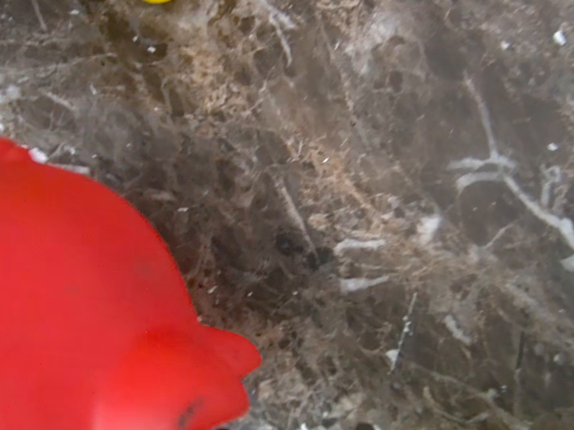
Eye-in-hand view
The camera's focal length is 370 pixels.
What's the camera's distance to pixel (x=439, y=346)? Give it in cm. Roughly 16.8 centimetres.
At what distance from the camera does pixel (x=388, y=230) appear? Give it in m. Roughly 0.176 metres.
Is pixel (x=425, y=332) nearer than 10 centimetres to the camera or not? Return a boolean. False
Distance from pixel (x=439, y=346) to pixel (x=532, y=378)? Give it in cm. Roughly 4.7 centimetres.
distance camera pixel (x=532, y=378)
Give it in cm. Roughly 16.8 centimetres.
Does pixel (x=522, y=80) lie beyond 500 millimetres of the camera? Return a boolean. False
